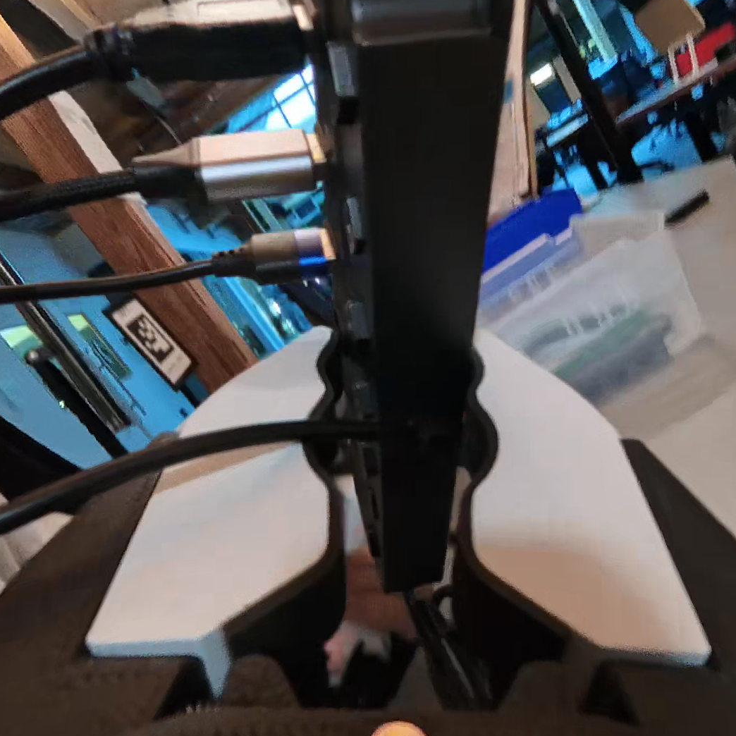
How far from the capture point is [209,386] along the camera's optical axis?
2.026 m

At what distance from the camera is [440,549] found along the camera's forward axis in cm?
14.4

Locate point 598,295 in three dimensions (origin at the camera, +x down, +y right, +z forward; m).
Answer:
(-0.055, 0.175, 0.419)

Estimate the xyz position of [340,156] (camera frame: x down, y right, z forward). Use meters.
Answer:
(-0.032, -0.004, 0.087)

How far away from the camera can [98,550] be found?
76 mm

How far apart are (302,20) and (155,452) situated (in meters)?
0.067

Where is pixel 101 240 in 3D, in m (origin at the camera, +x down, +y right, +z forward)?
(-0.419, -0.864, 1.922)

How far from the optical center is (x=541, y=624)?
0.215 feet

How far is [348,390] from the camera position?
0.128m

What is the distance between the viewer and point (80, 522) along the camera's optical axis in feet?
0.263

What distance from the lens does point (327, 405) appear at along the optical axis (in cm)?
10.4

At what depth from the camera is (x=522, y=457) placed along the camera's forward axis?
0.089 metres

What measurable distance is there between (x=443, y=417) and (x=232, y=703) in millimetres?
67

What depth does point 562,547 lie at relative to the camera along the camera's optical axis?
7.4cm
